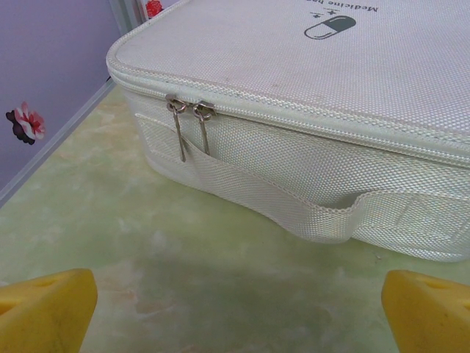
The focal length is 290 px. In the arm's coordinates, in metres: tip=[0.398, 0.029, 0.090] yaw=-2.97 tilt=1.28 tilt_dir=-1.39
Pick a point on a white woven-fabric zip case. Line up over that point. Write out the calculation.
White woven-fabric zip case: at (308, 95)
Where the gripper would land: (244, 335)
Offset right in the picture ~ 0.032 m
Offset up in the picture ~ 0.076 m
Picture right, in the arm's axes = (cos(yaw), sin(yaw)) = (cos(-2.97), sin(-2.97)) = (-0.985, -0.171)
Picture up, in the arm's axes = (-sin(yaw), cos(yaw)) = (0.171, -0.985)
Move = offset right * picture right + offset up * picture up = 0.032 * (-0.985, -0.171) + 0.076 * (0.171, -0.985) = (-0.019, -0.080) m
New position = tip + move = (0.398, 0.029) + (-0.019, -0.080) = (0.379, -0.051) m
Length of the move = sqrt((-0.019)**2 + (-0.080)**2) = 0.082 m
Lined up before moving (within 0.02 m)? 0.082 >= 0.02, so no
